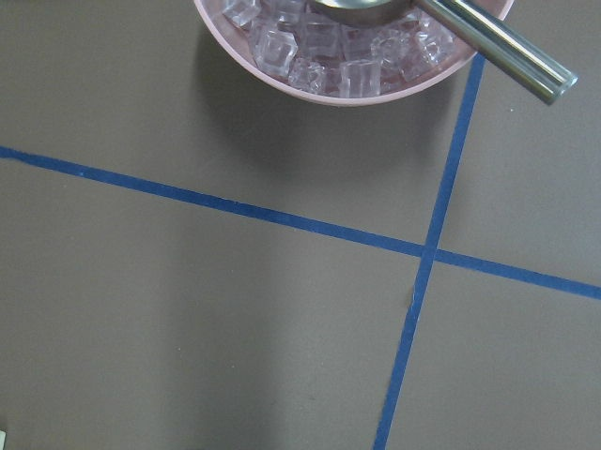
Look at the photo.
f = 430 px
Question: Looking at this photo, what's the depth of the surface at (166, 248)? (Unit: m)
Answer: 0.353

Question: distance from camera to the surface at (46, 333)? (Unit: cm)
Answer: 36.0

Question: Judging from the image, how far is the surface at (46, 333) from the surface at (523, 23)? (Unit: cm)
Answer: 45.8

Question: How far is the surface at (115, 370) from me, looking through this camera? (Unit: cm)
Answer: 36.0

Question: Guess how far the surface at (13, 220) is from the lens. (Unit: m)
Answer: 0.355

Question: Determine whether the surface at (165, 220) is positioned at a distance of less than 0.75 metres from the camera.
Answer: yes

